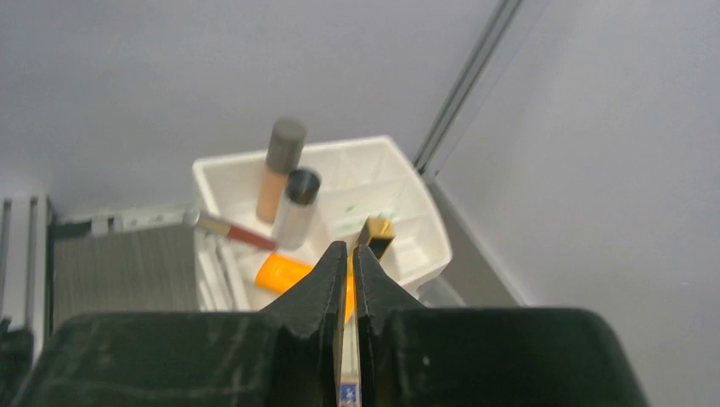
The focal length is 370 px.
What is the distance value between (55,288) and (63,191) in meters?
0.166

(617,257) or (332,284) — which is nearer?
(332,284)

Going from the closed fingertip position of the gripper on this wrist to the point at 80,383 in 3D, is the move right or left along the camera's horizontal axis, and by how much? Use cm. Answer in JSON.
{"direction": "left", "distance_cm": 2.0}

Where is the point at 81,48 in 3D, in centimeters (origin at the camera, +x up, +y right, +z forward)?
(19.0, -32.6, 43.2)

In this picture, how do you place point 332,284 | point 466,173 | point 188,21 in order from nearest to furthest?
point 332,284 → point 188,21 → point 466,173

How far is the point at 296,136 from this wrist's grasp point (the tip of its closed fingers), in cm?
19.4

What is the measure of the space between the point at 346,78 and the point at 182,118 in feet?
0.896

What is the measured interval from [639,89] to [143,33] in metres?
0.662

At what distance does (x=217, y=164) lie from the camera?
347mm

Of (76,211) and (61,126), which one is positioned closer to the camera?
(61,126)

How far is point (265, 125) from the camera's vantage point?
63.2 centimetres

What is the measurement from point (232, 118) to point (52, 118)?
23.1cm

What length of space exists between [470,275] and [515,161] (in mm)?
233

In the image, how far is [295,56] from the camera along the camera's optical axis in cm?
55.6

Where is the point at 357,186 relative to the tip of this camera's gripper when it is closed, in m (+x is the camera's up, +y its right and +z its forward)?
(0.042, 0.005, 0.249)

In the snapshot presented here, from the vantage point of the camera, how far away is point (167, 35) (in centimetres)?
45.9

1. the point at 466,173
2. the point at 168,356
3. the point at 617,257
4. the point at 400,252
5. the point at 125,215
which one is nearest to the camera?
the point at 168,356

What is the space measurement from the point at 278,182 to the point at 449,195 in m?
0.579

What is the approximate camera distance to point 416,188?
1.380 ft

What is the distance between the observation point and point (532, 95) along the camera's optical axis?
0.643 m

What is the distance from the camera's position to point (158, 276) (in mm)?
530

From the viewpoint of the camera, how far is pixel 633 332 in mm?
555

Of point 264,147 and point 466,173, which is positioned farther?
point 466,173

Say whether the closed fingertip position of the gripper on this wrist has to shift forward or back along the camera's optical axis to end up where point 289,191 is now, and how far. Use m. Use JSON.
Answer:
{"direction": "forward", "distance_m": 0.172}

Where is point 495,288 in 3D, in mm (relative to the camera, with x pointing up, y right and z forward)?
(-155, 268, 700)

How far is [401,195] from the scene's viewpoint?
0.442 meters

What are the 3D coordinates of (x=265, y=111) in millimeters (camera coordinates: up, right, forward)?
(161, -150, 610)
